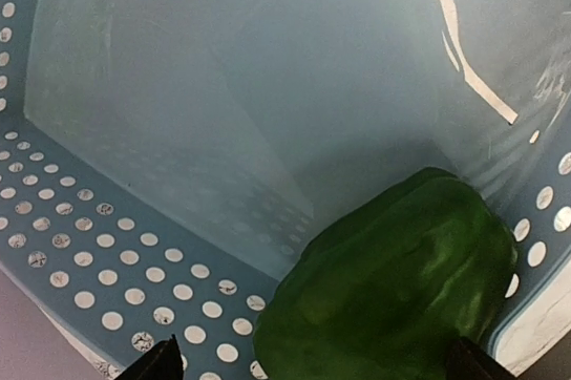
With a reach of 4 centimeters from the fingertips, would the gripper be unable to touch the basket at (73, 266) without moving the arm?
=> yep
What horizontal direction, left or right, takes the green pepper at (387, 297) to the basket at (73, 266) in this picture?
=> left
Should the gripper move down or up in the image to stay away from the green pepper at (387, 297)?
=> down
